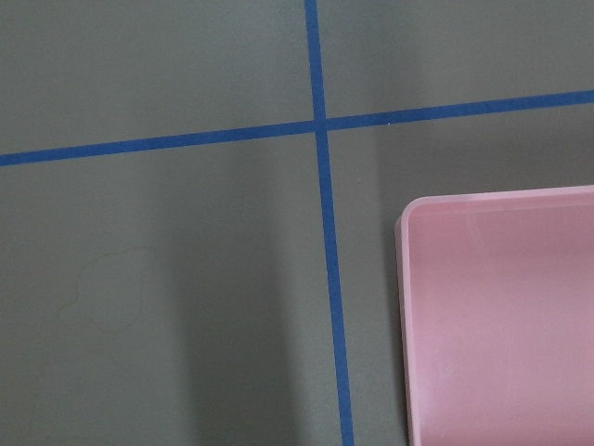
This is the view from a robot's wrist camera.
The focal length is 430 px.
**Question:** What distance is point (128, 176) from the camera at? Answer in a sentence.
**Answer:** By my estimate, point (128, 176) is 37.7 cm from the camera.

**Question:** Calculate the distance from point (137, 414) to point (521, 44). Answer in a sentence.
**Answer:** Measured point to point, point (137, 414) and point (521, 44) are 45.2 cm apart.

**Question:** Estimate depth: point (406, 112). Answer in a sentence.
**Answer:** The distance between the camera and point (406, 112) comes out to 35.5 cm.

